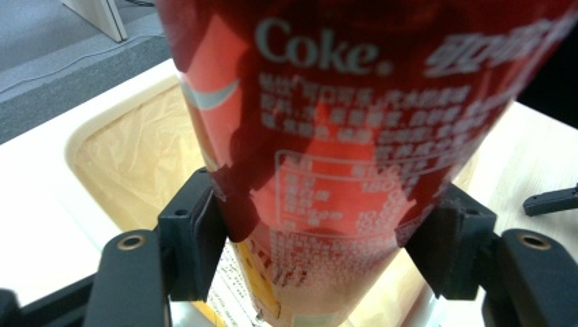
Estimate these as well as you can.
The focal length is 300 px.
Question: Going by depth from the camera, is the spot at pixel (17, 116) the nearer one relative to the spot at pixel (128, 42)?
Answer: yep

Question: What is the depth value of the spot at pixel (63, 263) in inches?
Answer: 9 inches

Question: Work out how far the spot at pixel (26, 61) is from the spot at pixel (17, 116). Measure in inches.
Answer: 14 inches

